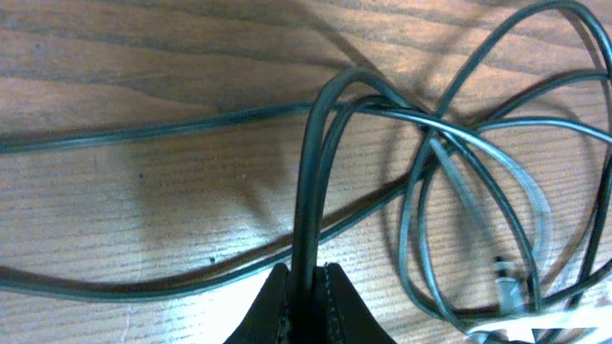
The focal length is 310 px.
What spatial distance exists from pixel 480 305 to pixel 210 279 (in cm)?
14.1

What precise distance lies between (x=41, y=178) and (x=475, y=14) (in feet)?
0.640

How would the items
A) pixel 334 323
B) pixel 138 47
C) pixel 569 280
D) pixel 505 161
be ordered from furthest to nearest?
pixel 569 280 → pixel 505 161 → pixel 138 47 → pixel 334 323

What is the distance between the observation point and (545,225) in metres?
0.172

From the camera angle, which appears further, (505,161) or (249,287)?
(505,161)

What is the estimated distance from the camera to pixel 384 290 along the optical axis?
0.149 meters

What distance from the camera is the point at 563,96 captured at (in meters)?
0.166

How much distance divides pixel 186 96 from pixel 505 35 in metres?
0.153

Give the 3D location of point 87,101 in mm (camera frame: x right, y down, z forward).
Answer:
(-79, -25, 110)

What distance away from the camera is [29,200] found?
10.8 cm

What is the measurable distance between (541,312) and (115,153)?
0.226 meters

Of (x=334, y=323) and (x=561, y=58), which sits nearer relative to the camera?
(x=334, y=323)

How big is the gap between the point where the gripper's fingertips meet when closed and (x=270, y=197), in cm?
4.5

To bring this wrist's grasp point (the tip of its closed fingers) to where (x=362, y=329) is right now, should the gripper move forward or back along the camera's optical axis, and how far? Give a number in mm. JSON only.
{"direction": "back", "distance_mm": 35}

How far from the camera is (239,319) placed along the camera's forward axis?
132 mm

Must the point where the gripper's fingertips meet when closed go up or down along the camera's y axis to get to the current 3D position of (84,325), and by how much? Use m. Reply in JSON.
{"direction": "down", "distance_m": 0.025}

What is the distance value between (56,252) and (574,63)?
0.843 ft

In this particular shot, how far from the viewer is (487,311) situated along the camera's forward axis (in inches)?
6.58

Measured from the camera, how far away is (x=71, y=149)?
0.110 metres

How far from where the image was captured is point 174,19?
0.115m

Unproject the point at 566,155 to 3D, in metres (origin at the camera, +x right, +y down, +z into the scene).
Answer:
(0.144, -0.010, 0.171)

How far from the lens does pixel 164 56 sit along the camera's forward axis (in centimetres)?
11.5

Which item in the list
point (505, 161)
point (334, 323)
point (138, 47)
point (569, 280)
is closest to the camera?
point (334, 323)

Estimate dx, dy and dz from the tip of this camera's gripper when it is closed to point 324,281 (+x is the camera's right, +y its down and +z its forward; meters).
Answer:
(0.005, -0.003, -0.009)

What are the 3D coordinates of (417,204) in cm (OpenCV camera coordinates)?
(5.2, 1.5, 14.8)

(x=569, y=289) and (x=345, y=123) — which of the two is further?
(x=569, y=289)

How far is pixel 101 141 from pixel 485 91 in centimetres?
17.1
